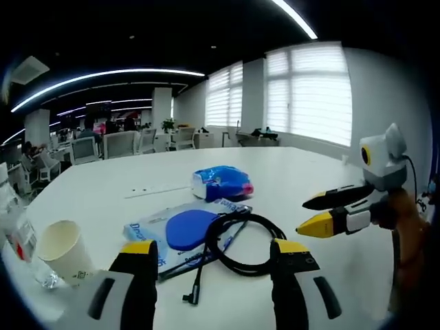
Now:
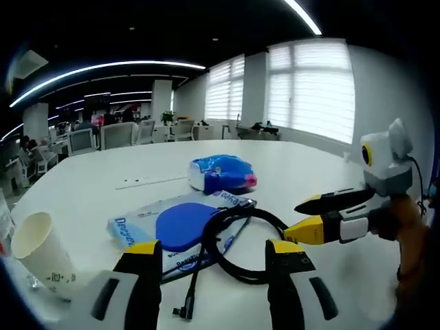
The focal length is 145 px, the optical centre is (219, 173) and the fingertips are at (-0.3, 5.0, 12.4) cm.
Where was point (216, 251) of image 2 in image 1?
[217, 249]
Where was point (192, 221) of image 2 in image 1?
[196, 224]
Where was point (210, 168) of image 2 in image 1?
[211, 179]
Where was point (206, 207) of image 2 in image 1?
[208, 213]
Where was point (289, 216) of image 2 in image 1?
[290, 218]
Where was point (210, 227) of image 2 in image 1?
[211, 230]
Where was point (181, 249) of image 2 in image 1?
[188, 248]
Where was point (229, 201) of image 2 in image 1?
[228, 208]
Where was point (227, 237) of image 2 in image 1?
[227, 238]
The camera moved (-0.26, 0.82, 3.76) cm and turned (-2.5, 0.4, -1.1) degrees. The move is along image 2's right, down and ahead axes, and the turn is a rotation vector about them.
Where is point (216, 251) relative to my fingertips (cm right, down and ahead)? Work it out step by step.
In image 1: (217, 249)
Lens distortion: too large to triangulate
Depth ≈ 15.2 cm
Right of the camera ≈ -0.3 cm
Down from the camera ≈ 9.1 cm
Offset = (right, down, depth) − fingertips = (-0.3, 9.1, 15.2) − (-0.3, 5.0, 12.4) = (0.0, 4.1, 2.8) cm
Between the fingers? no
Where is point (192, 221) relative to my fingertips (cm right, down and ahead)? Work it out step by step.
In image 1: (196, 224)
Lens distortion: small
With the camera's turn undone = (196, 224) rotated by (2.5, -0.4, 1.1) degrees = (194, 217)
Parallax in y = 217 − 221 = -4 px, too small to triangulate
Depth ≈ 20.1 cm
Right of the camera ≈ -4.0 cm
Down from the camera ≈ 7.0 cm
Offset = (right, down, depth) − fingertips = (-4.0, 7.0, 20.1) − (-0.3, 5.0, 12.4) = (-3.7, 2.0, 7.7) cm
Between the fingers? no
